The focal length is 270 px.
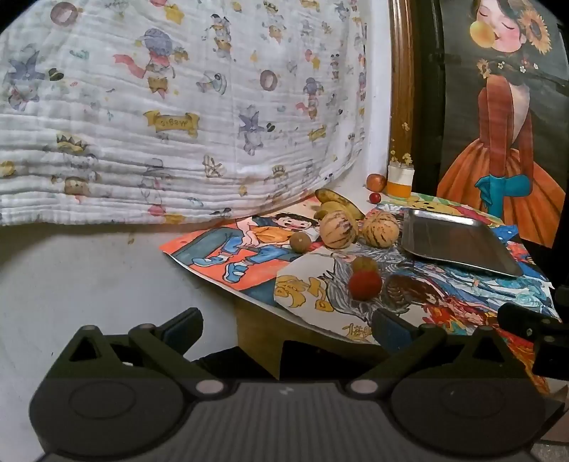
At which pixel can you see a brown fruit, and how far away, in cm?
(299, 241), 33.4 cm

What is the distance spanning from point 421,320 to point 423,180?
0.961 m

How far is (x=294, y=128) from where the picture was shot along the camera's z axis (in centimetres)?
43.4

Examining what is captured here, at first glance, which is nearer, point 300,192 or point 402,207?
point 300,192

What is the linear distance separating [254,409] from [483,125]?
3.801 feet

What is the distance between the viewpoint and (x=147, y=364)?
0.072m

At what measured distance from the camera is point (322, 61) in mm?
437

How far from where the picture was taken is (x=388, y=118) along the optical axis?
780mm

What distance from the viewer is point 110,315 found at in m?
0.274

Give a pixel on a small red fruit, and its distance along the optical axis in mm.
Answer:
(374, 197), 651 mm

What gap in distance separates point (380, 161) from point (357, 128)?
24.0 centimetres

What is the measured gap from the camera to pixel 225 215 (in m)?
0.383

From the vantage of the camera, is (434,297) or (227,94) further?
(227,94)

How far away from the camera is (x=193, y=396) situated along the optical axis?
5.4 cm

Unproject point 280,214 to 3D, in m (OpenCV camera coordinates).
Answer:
(-0.012, -0.060, 0.485)

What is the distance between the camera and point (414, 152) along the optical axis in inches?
33.19

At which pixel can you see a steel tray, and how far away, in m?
(458, 245), 0.402 m

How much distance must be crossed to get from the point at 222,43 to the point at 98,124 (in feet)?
0.639

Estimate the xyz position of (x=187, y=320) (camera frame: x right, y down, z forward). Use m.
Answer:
(-0.047, 0.035, 0.117)

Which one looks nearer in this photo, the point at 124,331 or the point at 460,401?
the point at 460,401
